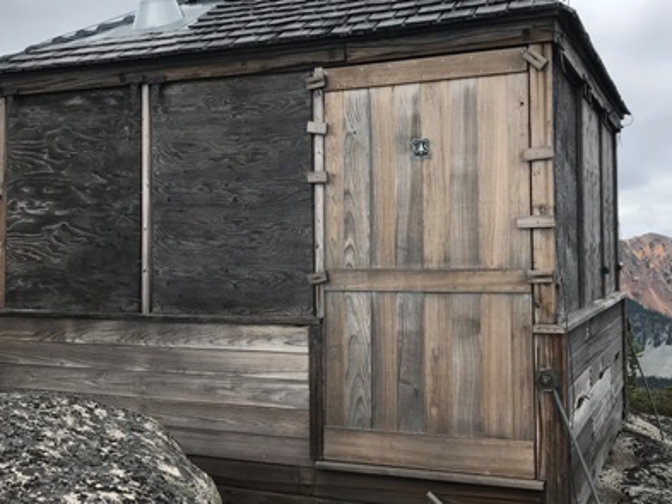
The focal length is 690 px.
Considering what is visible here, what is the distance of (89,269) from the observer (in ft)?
28.1

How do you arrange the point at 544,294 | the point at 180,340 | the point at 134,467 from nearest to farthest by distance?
the point at 134,467
the point at 544,294
the point at 180,340

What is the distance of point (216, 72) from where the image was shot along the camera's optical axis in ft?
26.1

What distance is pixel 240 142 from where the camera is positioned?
788 cm

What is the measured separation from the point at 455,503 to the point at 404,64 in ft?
15.0

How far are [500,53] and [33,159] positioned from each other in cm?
596

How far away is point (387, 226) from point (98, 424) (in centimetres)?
346

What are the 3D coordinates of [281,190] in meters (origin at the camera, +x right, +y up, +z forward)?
(-0.61, 0.69, 7.70)

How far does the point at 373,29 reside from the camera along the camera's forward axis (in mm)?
7158

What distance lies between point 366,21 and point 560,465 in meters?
4.95

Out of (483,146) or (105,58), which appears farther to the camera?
(105,58)

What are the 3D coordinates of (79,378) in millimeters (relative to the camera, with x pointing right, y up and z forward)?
(-3196, -1569, 8627)

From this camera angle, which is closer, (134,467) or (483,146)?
(134,467)

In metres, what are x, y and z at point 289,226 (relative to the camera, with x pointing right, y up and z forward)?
(-0.51, 0.29, 7.66)

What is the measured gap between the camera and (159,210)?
825cm

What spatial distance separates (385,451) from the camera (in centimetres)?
734

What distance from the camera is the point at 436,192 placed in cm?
720

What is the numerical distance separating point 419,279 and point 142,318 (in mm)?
3381

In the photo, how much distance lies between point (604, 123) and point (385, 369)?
21.3 feet

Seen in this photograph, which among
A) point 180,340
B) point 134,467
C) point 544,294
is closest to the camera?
point 134,467

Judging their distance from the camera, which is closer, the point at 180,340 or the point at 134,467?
the point at 134,467

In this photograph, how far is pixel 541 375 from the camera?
674 centimetres

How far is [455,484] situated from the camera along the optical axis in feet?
23.2
